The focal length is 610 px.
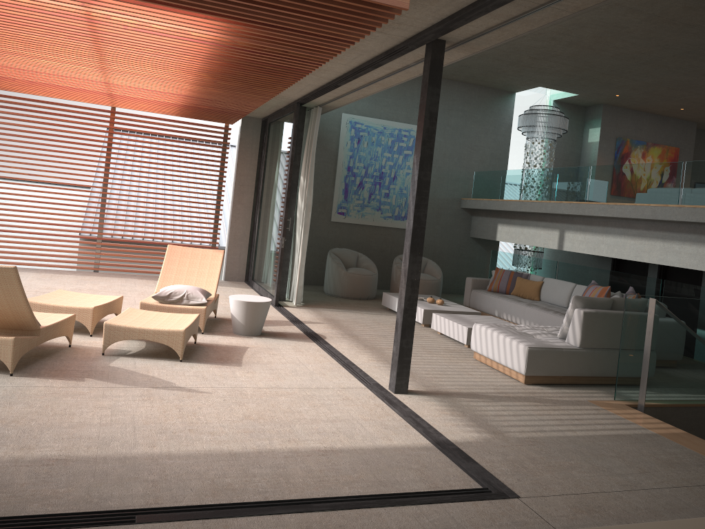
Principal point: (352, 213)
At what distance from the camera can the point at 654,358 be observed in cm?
570

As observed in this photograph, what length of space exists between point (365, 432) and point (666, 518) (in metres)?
1.82

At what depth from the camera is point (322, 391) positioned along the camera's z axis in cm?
493

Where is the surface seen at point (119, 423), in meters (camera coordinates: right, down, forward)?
(-1.46, 1.31, 3.81)

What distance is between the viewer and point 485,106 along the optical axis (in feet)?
41.1

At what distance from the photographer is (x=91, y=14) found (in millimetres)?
4743

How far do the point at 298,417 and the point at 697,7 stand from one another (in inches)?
260

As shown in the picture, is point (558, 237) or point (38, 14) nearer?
point (38, 14)

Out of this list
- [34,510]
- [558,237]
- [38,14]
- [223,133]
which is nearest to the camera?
[34,510]

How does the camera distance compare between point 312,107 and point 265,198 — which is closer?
point 312,107

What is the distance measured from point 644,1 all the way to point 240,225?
716 cm

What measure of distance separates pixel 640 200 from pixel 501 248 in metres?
4.80

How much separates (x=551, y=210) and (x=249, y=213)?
519 centimetres

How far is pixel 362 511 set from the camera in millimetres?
2983

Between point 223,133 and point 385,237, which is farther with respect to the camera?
point 385,237

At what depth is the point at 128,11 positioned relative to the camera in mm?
4529

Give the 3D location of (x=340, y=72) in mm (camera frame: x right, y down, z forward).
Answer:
(-132, -1537, 6647)

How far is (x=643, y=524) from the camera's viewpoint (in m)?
1.21

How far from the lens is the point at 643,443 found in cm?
444

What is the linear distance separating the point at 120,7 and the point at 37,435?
298 centimetres

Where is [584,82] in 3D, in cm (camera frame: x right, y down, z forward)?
(429, -243, 1127)

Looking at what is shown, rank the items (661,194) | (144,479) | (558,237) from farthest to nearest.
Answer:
(558,237) → (661,194) → (144,479)

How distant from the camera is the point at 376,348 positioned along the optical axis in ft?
21.8
